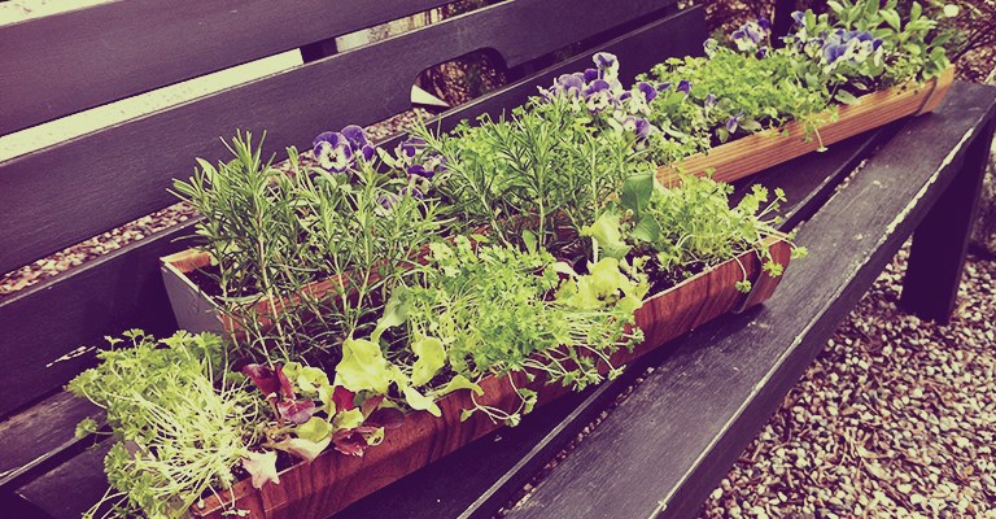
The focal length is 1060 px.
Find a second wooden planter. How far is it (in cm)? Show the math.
Pixel: (798, 140)
Endpoints: (660, 182), (953, 78)
Apparent span = sqrt((953 - 660)**2 + (182 - 78)**2) = 311 px
Physical span ~ 35.0 cm
Distance from the camera = focal length * physical span / apparent span = 1060 * 35.0 / 311 = 119.3 cm
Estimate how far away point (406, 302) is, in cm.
75.7
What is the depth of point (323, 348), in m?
0.771
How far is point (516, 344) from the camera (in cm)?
74.2
